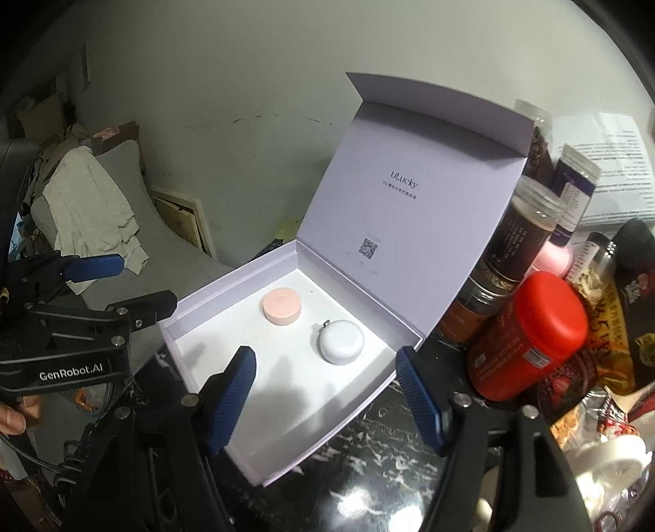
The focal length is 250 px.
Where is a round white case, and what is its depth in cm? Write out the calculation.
Location: (341, 342)
Opposite edges: (316, 342), (364, 342)
Size in pixels = 364 - 316 = 48 px
Actual size ≈ 5.5 cm
Depth = focal length × actual size / size in pixels = 250 × 5.5 / 48 = 28.6 cm
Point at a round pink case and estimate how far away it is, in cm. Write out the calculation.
Location: (281, 306)
Opposite edges: (263, 313), (301, 300)
Size in pixels = √((301 - 263)² + (313 - 300)²) = 40 px
Actual size ≈ 5.2 cm
Depth = focal length × actual size / size in pixels = 250 × 5.2 / 40 = 32.5 cm
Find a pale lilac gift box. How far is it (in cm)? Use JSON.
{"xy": [193, 323], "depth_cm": 30.4}
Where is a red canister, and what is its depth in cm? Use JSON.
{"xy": [532, 336], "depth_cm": 17.6}
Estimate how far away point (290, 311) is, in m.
0.317
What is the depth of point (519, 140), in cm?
15.7
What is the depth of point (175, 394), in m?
0.249
